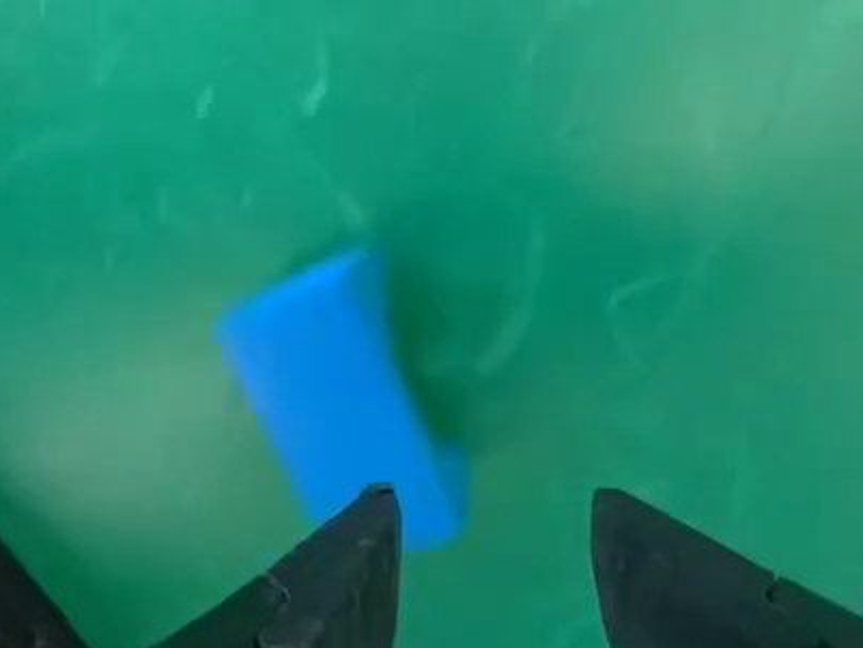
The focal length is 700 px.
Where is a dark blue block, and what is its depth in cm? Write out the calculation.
Position in the image: (343, 420)
Endpoints: (277, 453), (410, 387)
Size in pixels = √((410 - 277)² + (453 - 387)²) = 148 px
Real size ≈ 2.9 cm
Distance from the camera = focal length · real size / size in pixels = 700 · 2.9 / 148 = 13.7 cm
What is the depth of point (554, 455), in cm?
16.6
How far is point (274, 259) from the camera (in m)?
0.16
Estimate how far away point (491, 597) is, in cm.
18.3
